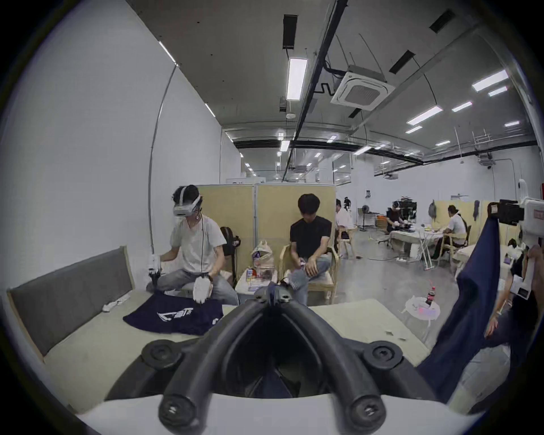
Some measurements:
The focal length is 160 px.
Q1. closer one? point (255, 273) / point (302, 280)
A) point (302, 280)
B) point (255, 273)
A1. A) point (302, 280)

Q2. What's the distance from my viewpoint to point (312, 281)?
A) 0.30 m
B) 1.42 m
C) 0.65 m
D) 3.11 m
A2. B) 1.42 m

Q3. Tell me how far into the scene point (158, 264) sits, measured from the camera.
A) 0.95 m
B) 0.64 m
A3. A) 0.95 m

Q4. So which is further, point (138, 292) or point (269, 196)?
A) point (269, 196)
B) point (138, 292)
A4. A) point (269, 196)

